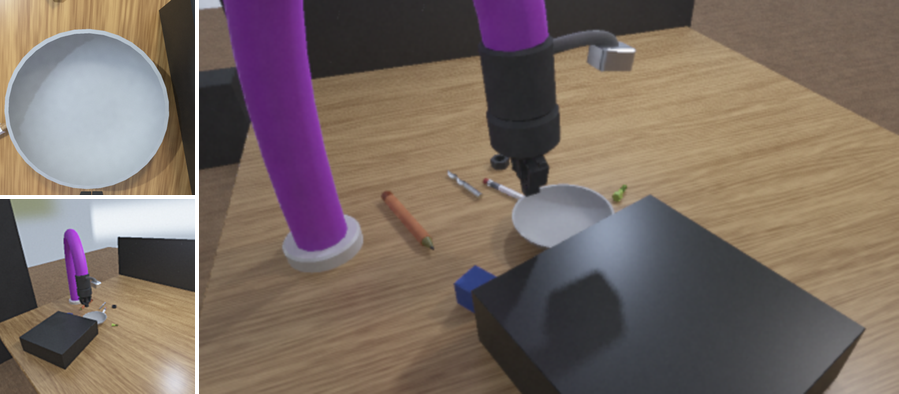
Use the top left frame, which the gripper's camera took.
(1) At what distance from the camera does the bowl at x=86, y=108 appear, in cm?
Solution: 21.6 centimeters
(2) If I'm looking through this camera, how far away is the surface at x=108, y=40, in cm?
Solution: 18.5 centimeters
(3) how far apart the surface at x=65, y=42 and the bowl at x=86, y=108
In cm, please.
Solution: 6.2 centimeters
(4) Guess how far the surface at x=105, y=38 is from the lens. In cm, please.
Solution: 18.3 centimeters
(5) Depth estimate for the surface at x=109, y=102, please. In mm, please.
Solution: 215 millimeters
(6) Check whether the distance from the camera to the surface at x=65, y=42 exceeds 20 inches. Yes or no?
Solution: no
